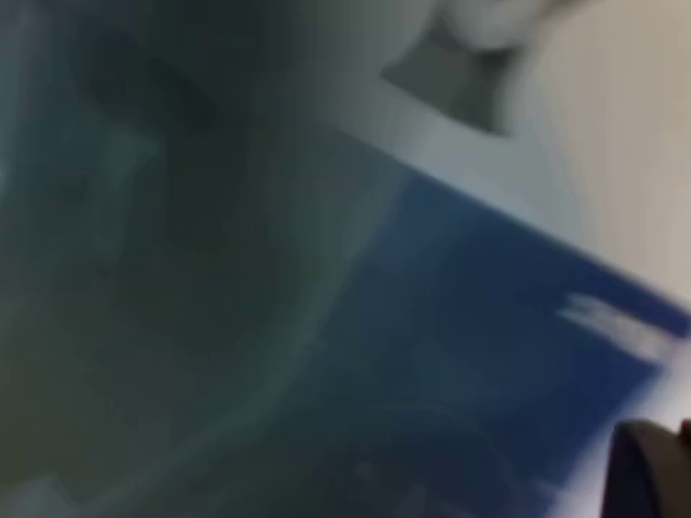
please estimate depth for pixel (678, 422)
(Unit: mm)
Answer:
147
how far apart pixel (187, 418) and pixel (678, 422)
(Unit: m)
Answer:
0.087
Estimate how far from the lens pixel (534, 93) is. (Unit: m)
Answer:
0.143
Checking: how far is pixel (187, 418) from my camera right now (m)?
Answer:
0.167
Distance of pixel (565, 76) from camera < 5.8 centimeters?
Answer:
No.
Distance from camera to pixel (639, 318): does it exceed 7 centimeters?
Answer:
Yes.
